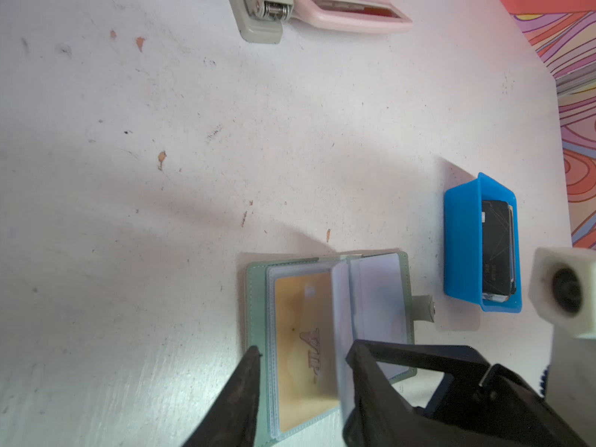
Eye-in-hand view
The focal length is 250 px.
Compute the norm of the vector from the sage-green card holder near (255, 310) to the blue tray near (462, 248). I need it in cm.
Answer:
22.2cm
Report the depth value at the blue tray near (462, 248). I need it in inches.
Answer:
10.0in
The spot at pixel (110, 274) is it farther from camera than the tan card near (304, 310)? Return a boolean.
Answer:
false
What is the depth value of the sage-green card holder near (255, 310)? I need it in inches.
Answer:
6.1in
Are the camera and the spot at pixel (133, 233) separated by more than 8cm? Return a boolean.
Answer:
true
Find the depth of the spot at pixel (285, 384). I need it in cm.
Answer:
15.5cm
